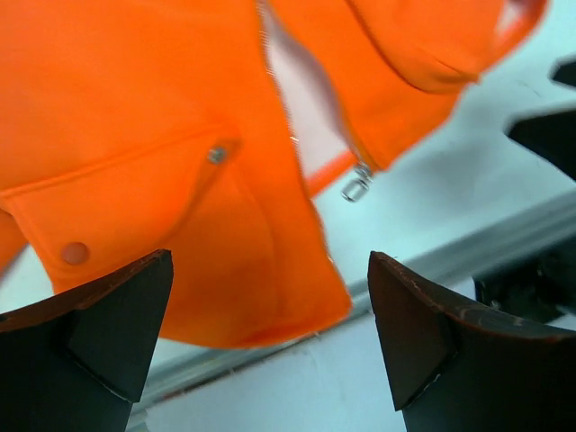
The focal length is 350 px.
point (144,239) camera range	26 centimetres
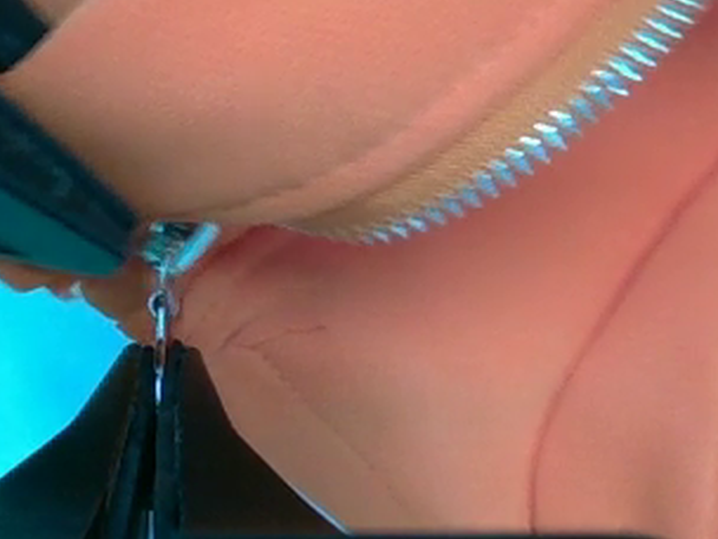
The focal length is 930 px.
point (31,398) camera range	30 centimetres
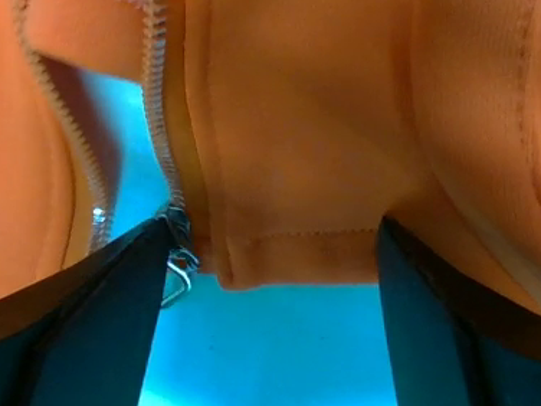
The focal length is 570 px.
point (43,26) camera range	11 centimetres
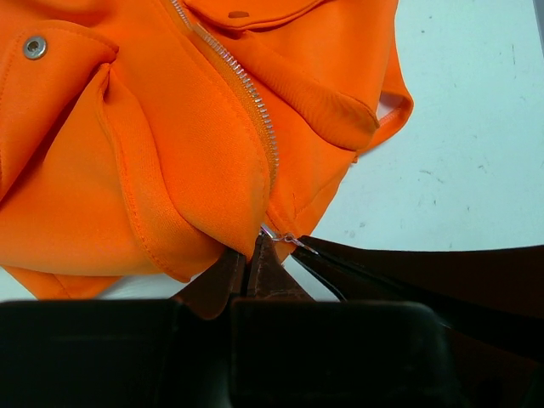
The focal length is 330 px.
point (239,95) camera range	14 centimetres
